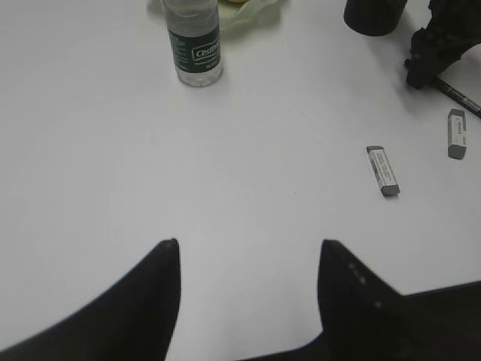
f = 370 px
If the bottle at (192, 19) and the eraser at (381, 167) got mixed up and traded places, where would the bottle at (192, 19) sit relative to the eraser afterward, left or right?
Right.

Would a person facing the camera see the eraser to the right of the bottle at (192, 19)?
No.

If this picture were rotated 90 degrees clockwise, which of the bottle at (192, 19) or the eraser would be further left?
The eraser.

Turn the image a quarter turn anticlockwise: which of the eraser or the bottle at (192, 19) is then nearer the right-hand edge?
The eraser.

